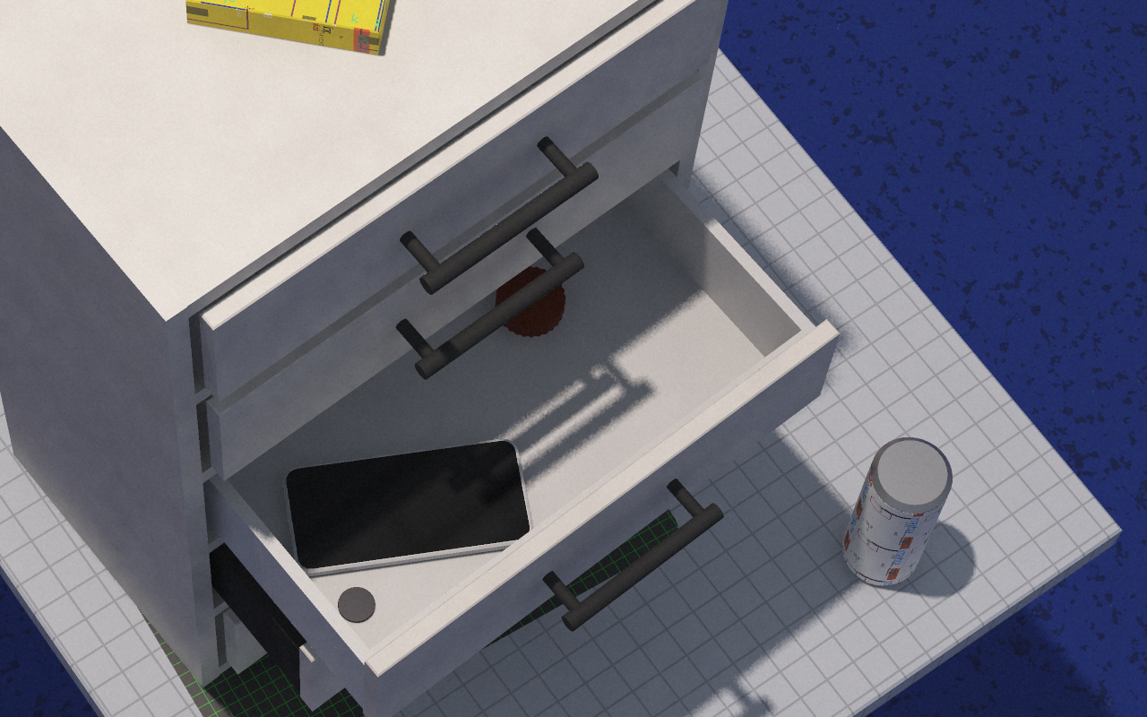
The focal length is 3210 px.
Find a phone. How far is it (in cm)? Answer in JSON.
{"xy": [406, 506], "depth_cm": 190.2}
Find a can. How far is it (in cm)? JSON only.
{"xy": [896, 511], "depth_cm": 204.2}
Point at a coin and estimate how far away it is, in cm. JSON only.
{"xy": [356, 604], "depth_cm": 188.0}
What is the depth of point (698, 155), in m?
2.290
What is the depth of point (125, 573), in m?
2.077
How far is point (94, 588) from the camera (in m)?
2.117
